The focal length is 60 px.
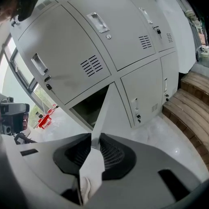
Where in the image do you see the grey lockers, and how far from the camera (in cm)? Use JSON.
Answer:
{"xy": [85, 49], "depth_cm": 17.1}

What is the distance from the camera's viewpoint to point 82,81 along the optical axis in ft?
0.760

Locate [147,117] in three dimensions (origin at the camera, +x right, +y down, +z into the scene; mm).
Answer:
(362, 109, 470)

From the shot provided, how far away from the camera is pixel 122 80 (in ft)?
0.873

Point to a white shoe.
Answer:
(85, 187)

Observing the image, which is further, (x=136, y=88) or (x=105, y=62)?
(x=136, y=88)

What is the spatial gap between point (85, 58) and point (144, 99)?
39.5 cm

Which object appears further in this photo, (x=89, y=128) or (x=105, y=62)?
(x=89, y=128)

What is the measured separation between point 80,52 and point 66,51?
0.055 metres

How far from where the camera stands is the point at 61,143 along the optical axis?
57 mm

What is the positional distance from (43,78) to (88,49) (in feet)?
0.759

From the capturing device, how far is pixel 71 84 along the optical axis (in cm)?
22.5

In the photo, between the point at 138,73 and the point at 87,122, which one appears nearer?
the point at 138,73

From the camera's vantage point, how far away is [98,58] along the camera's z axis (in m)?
0.200

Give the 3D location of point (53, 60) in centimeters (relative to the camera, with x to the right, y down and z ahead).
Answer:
(-19.4, -17.3, 15.8)

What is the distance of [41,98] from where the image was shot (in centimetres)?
93.4

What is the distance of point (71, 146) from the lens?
0.187 feet

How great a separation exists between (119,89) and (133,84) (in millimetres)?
79

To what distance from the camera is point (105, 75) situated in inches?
9.42
